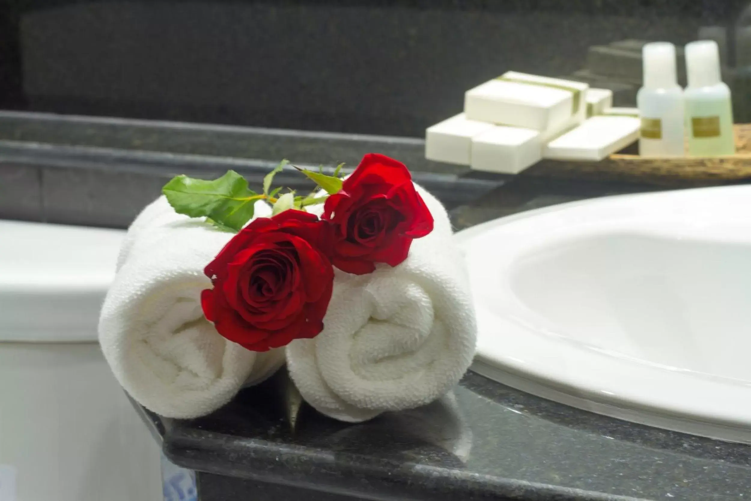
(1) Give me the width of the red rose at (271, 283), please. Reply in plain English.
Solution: Maybe 69 millimetres.
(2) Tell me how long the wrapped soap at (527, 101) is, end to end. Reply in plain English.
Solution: Probably 96 millimetres.
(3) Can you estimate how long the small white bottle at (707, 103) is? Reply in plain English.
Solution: Somewhere around 90 millimetres.
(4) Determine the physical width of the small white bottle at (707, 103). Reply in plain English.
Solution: 34 millimetres or so.
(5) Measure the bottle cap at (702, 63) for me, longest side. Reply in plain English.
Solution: I make the bottle cap at (702, 63) about 36 millimetres.
